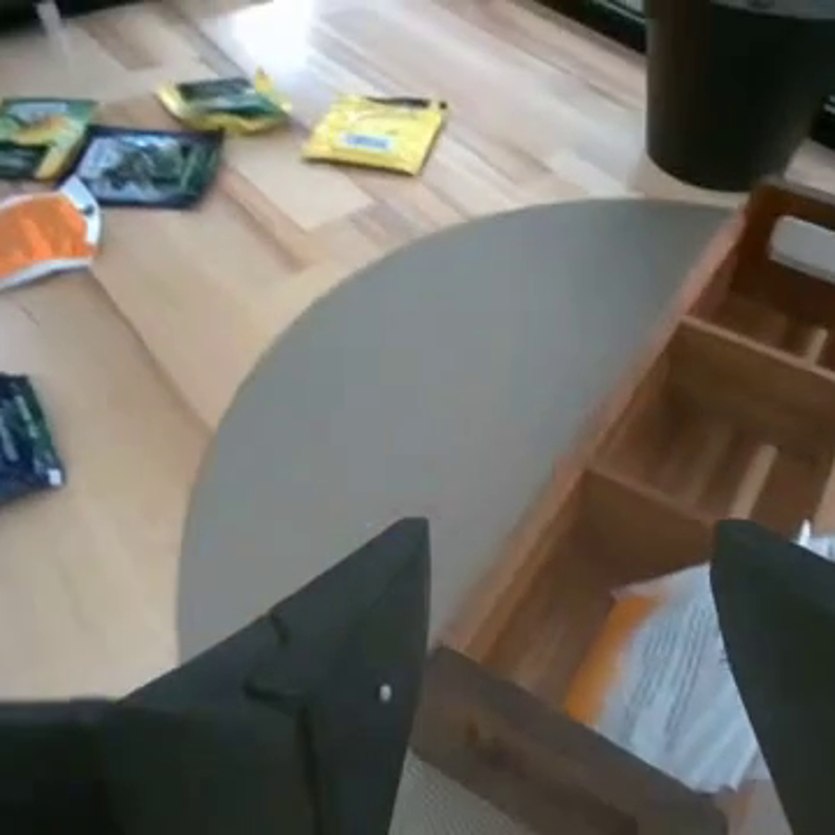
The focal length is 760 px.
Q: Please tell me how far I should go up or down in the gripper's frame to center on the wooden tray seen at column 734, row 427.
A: 4.6 centimetres down
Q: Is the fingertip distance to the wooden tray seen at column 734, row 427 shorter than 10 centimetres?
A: No
